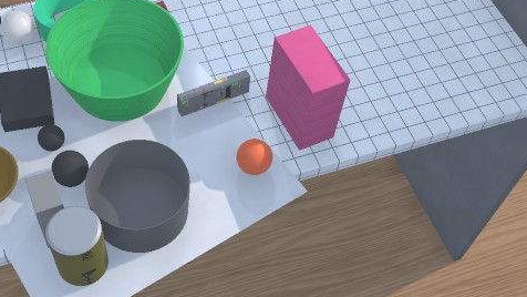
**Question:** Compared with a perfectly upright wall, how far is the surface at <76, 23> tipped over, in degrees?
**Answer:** 16°

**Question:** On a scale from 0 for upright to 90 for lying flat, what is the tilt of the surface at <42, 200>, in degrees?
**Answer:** 90°

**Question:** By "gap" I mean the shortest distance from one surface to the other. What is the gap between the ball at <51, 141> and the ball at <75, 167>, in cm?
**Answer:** 2.3 cm

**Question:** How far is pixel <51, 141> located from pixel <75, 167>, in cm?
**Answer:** 7.6 cm

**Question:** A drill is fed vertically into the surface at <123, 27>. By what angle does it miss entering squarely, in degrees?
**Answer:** 72°

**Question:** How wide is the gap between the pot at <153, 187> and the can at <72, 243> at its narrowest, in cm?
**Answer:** 0.8 cm

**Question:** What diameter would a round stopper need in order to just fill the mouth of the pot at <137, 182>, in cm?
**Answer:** 14.9 cm

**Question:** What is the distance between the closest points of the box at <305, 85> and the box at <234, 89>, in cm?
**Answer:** 3.0 cm

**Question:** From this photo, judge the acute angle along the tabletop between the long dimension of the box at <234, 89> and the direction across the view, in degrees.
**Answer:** 28°

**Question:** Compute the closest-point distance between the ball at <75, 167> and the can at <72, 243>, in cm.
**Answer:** 8.3 cm

